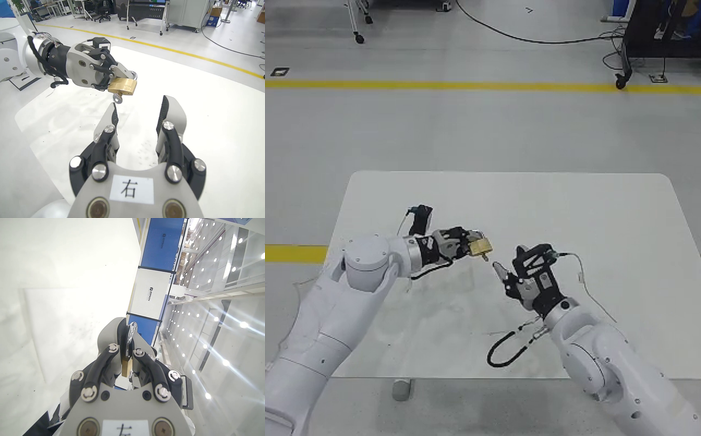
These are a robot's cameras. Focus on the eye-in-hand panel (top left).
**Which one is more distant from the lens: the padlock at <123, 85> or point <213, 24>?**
Point <213, 24>

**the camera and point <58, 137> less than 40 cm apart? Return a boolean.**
True

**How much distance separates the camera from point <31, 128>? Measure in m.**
0.334 m

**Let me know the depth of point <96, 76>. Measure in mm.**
194 mm

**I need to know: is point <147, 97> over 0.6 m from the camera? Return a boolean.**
False

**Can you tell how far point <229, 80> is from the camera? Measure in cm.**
36.3 cm

